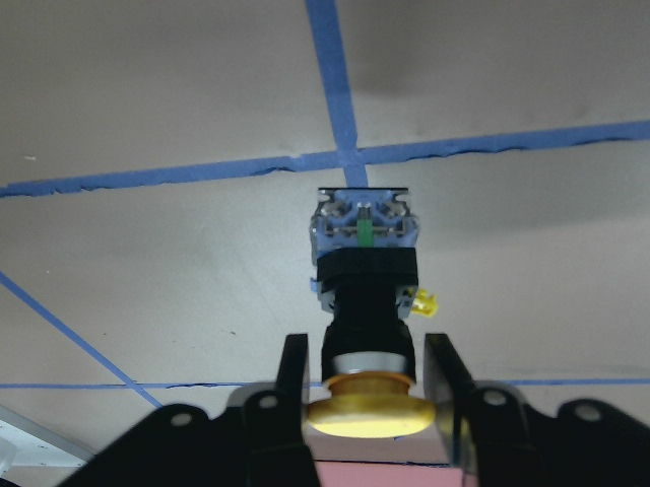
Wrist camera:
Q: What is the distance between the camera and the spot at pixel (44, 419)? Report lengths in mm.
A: Approximately 535 millimetres
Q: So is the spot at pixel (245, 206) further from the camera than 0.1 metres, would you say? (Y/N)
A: Y
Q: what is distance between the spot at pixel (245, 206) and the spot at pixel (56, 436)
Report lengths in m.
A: Approximately 0.494 metres
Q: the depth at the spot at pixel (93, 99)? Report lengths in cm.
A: Approximately 19.5 centimetres
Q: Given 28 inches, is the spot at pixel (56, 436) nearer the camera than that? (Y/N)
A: Y
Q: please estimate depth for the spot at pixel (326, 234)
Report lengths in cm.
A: Approximately 16.5 centimetres
